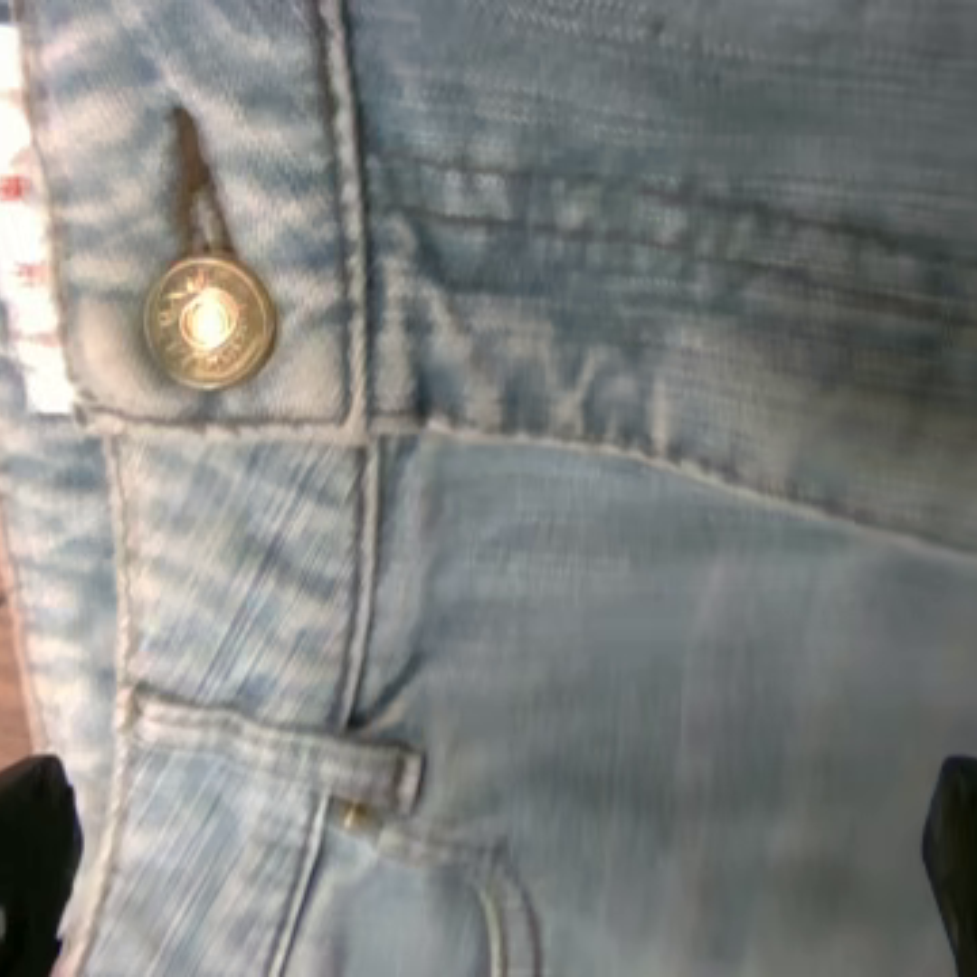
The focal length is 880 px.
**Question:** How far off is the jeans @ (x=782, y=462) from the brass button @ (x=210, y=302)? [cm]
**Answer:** Around 9.0 cm, point to point.

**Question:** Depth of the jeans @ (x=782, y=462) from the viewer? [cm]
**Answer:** Looks like 13.7 cm.

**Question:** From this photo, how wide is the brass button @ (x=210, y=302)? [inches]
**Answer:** Around 0.8 in, I'd say.

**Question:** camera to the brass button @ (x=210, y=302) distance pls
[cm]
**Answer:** Approximately 12.9 cm.

